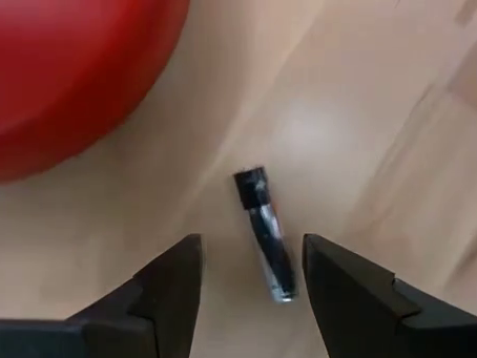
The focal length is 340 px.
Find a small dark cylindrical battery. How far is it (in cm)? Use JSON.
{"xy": [267, 236], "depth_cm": 10.7}
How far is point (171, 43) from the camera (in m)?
0.103
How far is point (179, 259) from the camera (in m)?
0.083
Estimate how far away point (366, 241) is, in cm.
11.6
